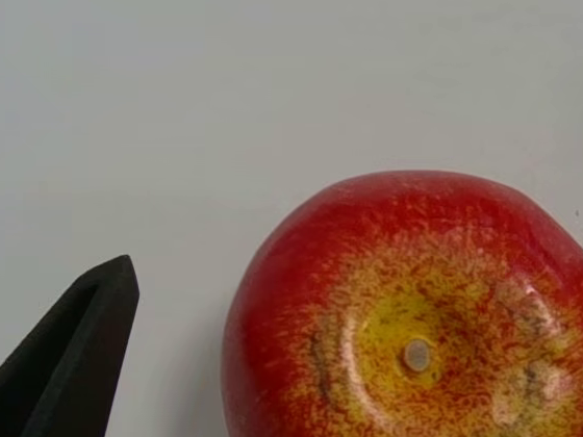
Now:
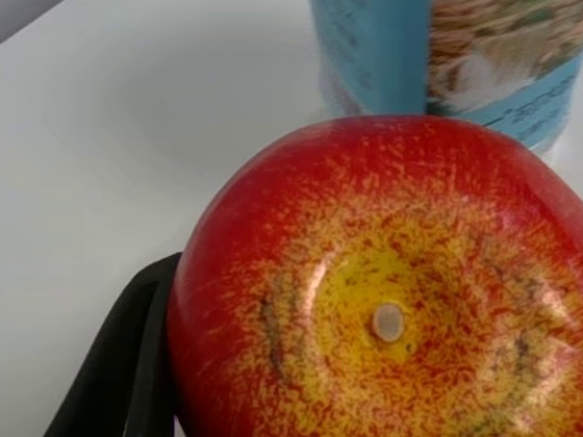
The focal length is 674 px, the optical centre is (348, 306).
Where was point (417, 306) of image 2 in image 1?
moved
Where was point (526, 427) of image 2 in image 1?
moved
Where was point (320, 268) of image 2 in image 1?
moved
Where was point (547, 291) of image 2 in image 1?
moved
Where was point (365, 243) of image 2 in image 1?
moved
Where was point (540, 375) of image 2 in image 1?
moved
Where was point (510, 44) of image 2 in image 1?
out of view
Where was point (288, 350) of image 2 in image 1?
moved
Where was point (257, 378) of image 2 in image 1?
moved
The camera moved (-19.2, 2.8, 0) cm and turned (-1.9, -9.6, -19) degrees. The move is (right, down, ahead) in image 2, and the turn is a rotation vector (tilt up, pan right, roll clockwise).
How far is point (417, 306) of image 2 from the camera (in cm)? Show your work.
Match in image 1: it moved, so can't triangulate
Depth: about 8.7 cm
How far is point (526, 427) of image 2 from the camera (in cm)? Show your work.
Match in image 1: it moved, so can't triangulate
Depth: about 8.3 cm
